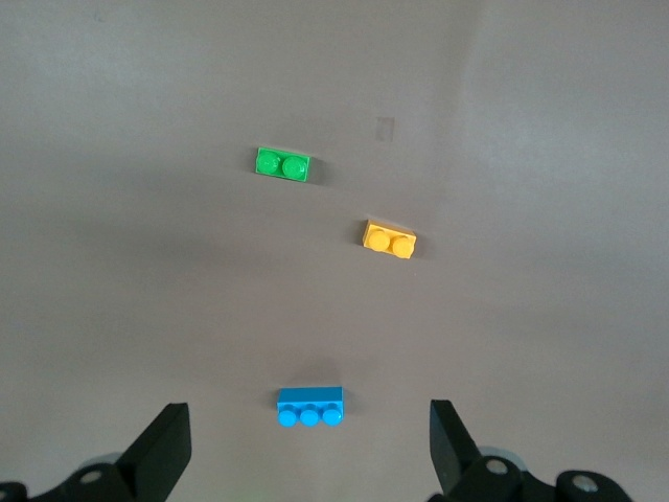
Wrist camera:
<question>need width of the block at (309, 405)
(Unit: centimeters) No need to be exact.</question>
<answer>6 centimeters</answer>
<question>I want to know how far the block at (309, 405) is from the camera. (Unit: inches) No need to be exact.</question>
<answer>23 inches</answer>
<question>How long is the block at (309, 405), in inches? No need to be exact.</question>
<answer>4 inches</answer>
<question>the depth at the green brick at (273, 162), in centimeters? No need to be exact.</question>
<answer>48 centimeters</answer>
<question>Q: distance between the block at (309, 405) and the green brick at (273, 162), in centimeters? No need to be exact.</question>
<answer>34 centimeters</answer>
